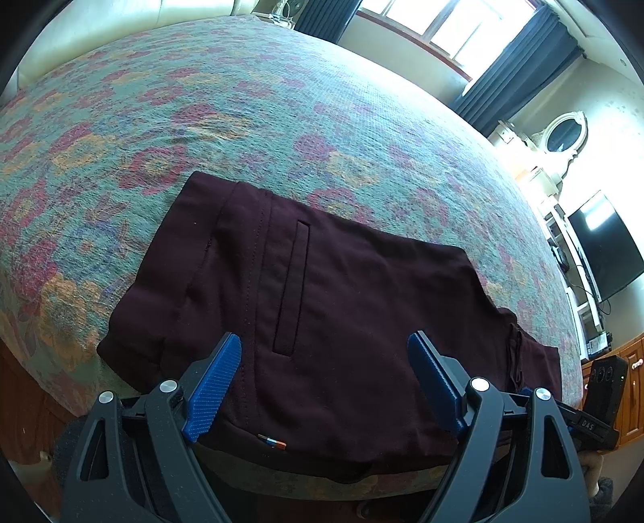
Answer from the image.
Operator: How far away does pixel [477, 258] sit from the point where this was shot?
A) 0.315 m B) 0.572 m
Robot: A)
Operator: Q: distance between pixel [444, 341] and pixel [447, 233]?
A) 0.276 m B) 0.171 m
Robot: B)
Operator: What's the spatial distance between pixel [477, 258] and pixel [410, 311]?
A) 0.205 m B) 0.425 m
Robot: A)
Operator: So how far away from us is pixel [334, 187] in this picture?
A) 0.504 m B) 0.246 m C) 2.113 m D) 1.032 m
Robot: B)
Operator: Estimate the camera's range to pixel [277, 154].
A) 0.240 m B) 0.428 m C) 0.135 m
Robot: A)
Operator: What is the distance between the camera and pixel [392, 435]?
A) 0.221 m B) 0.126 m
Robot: B)
